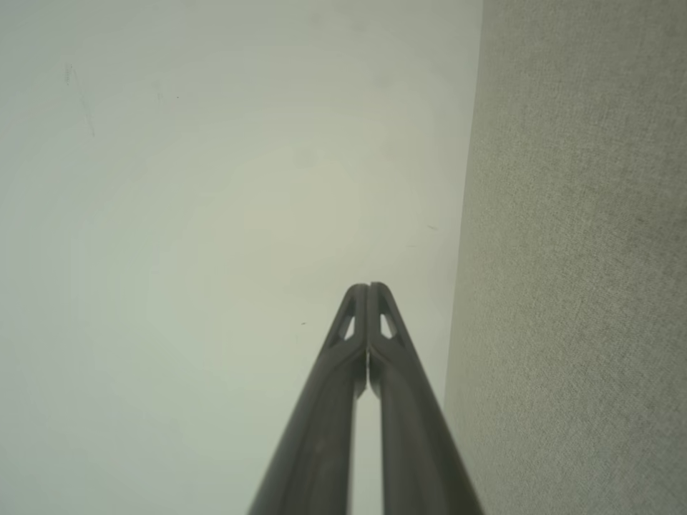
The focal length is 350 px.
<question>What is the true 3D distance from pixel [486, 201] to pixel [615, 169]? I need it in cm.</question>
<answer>approx. 18.0 cm</answer>
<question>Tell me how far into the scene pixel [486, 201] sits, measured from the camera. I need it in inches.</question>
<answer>approx. 13.4 in</answer>
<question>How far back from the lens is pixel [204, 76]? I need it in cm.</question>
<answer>approx. 51.0 cm</answer>
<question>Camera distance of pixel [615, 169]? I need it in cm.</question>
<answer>approx. 16.2 cm</answer>
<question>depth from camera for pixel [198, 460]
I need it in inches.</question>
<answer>approx. 32.2 in</answer>
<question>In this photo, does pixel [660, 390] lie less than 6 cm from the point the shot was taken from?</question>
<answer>no</answer>
